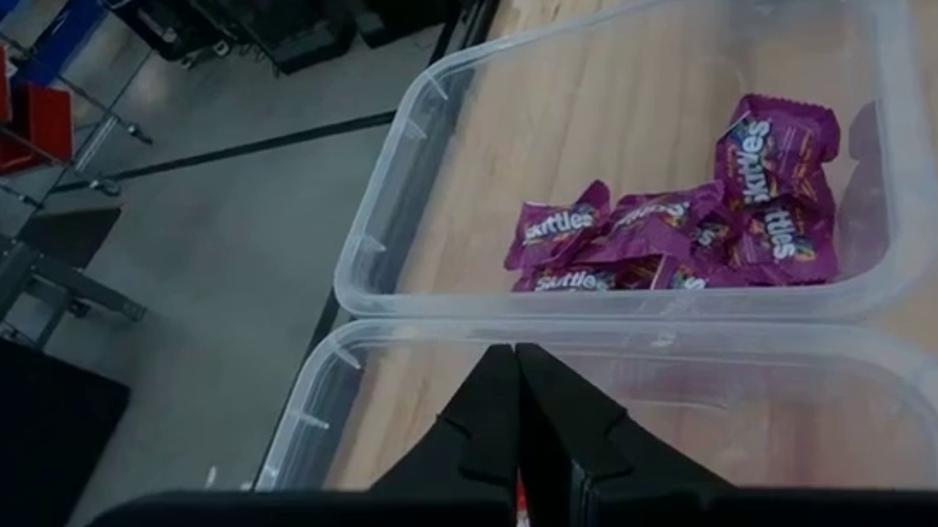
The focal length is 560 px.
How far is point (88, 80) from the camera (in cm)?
385.2
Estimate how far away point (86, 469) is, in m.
2.035
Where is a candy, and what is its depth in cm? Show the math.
Position in the image: (556, 228)
Edges: (513, 244), (607, 213)
Span in the image = √((607 - 513)² + (244 - 213)²) = 99 px
True span ≈ 6.9 cm
Depth = focal length × true span / span in the image = 560 × 6.9 / 99 = 39.0 cm
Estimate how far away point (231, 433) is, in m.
1.778
